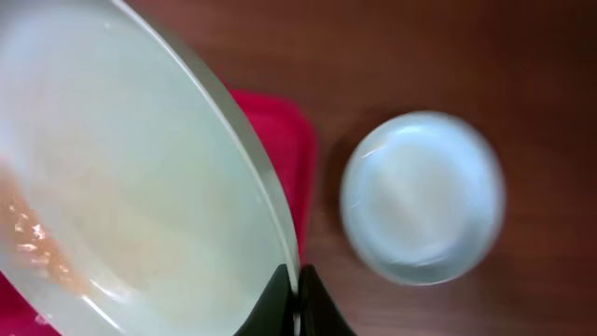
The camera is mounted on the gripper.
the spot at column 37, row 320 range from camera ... 27.0cm.
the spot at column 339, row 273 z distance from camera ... 33.3cm.
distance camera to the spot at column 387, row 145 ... 33.3cm.
